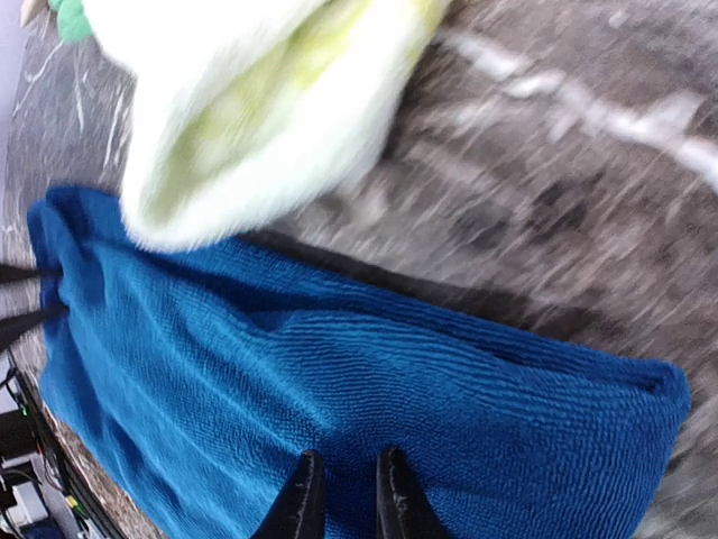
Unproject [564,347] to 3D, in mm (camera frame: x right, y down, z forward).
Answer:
(45, 16, 70)

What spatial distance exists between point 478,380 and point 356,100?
63 millimetres

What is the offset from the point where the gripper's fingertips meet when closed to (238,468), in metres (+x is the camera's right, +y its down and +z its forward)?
(-0.035, 0.010, 0.013)

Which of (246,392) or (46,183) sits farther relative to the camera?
(46,183)

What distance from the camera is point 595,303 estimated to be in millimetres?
69

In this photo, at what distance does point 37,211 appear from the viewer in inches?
8.46

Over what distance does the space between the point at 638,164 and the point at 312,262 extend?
0.084 meters

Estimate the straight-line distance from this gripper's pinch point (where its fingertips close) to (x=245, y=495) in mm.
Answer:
48

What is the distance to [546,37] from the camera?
0.221 ft

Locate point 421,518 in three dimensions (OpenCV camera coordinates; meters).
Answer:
(0.014, 0.047, 0.061)

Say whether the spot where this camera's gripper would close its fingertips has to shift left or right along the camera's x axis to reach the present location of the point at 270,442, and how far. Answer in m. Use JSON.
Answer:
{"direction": "left", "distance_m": 0.023}

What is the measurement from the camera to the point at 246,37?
0.063 m

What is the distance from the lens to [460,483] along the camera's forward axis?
3.10 inches

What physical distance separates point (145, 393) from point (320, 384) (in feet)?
0.298

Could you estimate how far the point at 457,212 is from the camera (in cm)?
8.3

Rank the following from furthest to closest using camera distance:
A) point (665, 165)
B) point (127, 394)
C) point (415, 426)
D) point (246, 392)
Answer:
point (127, 394) → point (246, 392) → point (415, 426) → point (665, 165)

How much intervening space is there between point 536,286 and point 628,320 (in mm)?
22

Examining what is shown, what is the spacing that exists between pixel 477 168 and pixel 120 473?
0.733 feet

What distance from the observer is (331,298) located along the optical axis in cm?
9.9

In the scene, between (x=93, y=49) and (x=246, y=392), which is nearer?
(x=246, y=392)

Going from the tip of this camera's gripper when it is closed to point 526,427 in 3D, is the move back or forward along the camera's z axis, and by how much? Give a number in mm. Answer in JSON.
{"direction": "back", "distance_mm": 21}

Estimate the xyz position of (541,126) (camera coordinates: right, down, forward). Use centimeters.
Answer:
(4.1, -3.1, 7.1)

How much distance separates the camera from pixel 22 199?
0.302 m

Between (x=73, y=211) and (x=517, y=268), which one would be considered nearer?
(x=517, y=268)

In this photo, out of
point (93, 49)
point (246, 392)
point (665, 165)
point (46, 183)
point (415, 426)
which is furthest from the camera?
point (46, 183)

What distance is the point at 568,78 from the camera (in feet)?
0.218
